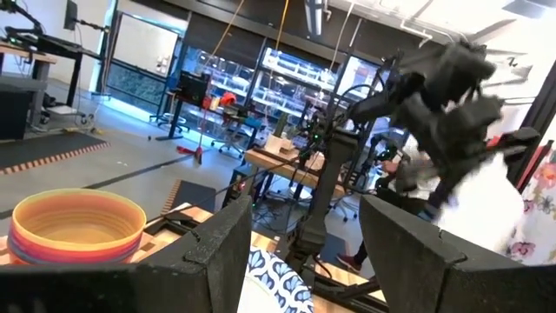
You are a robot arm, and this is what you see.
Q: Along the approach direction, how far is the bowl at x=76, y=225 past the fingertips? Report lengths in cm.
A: About 19.0 centimetres
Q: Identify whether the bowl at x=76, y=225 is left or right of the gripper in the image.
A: Left
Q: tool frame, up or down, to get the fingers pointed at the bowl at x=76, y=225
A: Down
